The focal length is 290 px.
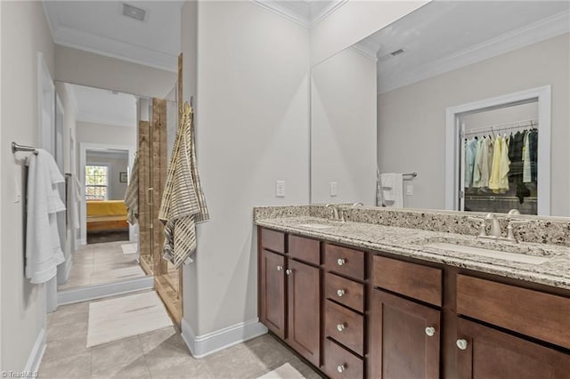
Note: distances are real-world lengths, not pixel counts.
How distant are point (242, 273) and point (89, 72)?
8.62 ft

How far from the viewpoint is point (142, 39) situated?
9.71 feet

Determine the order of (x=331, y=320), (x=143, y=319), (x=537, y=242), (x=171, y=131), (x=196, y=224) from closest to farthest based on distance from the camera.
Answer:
1. (x=537, y=242)
2. (x=331, y=320)
3. (x=196, y=224)
4. (x=143, y=319)
5. (x=171, y=131)

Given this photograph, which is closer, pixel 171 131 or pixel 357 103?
pixel 357 103

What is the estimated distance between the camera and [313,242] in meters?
1.69

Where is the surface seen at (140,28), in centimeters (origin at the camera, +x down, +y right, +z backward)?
(-155, -140, -277)

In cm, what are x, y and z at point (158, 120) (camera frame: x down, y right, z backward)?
(-78, -143, -325)

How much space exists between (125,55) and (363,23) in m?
2.53

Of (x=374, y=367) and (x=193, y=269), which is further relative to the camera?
(x=193, y=269)

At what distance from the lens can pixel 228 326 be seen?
83.5 inches

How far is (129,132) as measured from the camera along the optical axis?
11.0 ft

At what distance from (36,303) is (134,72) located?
2416 mm

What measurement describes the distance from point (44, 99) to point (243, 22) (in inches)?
75.8

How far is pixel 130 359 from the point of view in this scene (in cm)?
192

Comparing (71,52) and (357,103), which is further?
(71,52)

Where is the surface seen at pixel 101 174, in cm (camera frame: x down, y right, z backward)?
(-17, -206, -323)

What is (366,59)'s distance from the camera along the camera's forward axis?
2.13 m

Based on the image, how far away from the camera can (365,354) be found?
138 cm

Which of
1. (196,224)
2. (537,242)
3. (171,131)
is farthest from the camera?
(171,131)

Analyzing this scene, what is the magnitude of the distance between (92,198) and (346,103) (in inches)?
117

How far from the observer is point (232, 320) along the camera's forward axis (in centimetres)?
215

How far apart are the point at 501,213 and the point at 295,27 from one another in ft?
6.87

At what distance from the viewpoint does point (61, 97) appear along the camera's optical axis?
2943 mm
